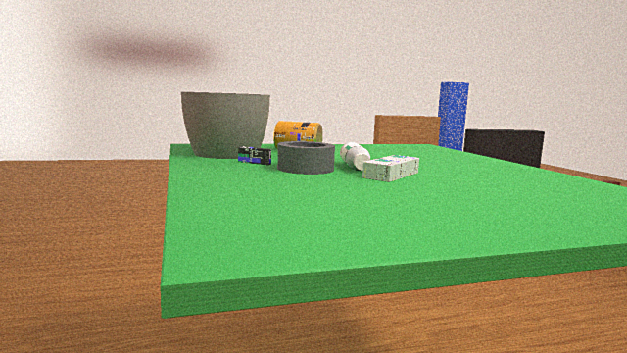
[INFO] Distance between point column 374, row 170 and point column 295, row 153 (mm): 146
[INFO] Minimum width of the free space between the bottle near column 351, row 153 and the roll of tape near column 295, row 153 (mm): 24
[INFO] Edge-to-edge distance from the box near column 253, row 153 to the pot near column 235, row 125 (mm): 27
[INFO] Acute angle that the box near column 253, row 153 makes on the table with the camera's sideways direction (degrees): 19
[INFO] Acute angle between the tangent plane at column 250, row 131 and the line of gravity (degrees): 13
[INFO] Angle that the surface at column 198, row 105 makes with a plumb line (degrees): 4
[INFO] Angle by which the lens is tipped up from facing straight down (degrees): 79
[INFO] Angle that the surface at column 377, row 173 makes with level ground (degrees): 90
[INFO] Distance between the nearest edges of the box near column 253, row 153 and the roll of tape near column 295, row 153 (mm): 25
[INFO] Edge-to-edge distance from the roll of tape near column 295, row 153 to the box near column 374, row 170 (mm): 70
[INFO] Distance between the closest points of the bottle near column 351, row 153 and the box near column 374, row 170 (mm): 8
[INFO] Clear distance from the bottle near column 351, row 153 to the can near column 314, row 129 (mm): 135
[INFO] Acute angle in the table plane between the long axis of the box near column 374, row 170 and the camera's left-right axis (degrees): 55
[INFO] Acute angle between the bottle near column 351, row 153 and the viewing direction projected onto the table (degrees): 6
